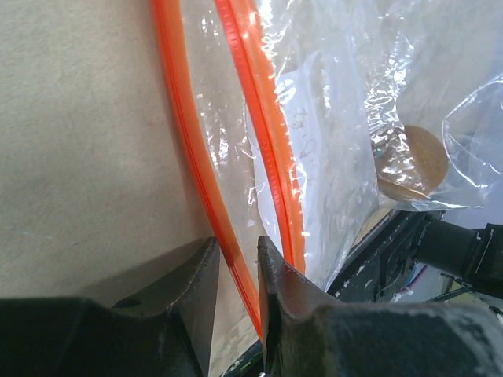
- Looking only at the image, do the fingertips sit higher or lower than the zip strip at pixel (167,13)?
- lower
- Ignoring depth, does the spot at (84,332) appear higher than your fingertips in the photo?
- no
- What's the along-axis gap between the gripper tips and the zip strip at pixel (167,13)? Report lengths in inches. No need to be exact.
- approx. 1 inch
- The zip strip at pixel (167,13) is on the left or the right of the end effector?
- left
